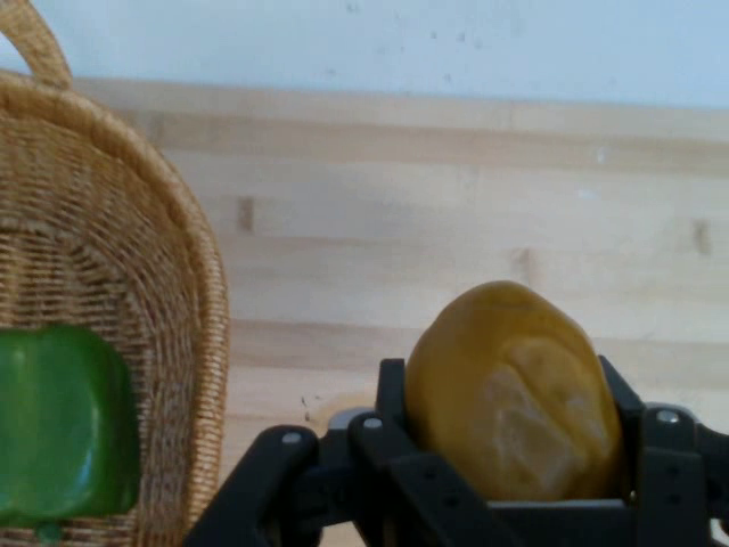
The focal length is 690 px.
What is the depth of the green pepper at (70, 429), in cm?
27.7
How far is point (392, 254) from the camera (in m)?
0.37
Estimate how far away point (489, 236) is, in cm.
37.6
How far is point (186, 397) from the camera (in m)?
0.33
